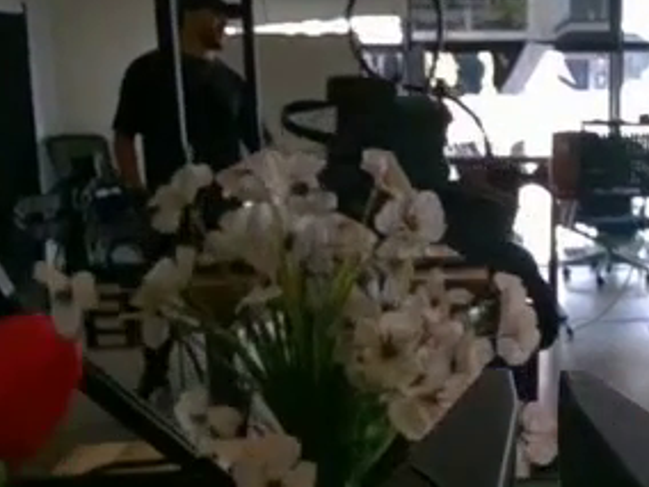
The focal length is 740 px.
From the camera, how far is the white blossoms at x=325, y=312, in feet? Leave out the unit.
1.3
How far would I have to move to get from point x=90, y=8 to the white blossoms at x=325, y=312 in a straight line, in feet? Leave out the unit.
14.8
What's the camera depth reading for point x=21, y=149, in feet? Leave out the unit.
14.1
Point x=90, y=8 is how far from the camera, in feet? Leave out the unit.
14.8
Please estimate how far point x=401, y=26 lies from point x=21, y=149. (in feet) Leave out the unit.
7.4
